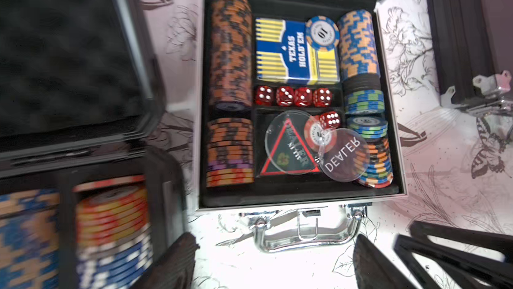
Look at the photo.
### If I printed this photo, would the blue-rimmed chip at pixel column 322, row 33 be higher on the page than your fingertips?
Yes.

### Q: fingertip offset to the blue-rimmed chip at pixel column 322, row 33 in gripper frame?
Right by 0.052 m; up by 0.073 m; forward by 0.185 m.

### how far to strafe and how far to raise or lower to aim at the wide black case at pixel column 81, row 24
Left by 0.122 m; up by 0.085 m.

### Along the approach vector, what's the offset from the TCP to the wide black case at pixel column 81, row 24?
Around 0.081 m.

